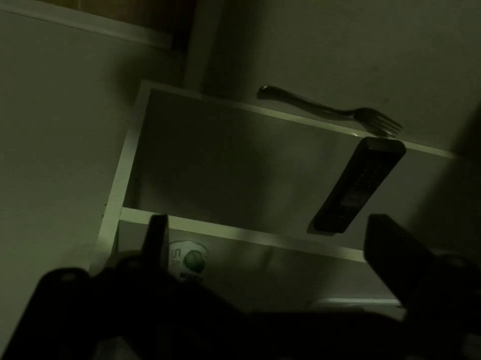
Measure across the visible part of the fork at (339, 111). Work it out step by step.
Real size: about 18.9 cm
Opposite edges: (261, 87), (401, 130)
Apparent size = sqrt((401 - 261)^2 + (130 - 87)^2) = 146 px
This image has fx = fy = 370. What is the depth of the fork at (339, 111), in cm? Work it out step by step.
Depth = focal length * real size / apparent size = 370 * 18.9 / 146 = 47.9 cm
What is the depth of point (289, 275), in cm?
37.2
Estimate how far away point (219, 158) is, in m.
0.51
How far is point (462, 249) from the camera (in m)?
0.64
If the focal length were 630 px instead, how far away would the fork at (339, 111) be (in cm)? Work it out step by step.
Depth = focal length * real size / apparent size = 630 * 18.9 / 146 = 81.6 cm
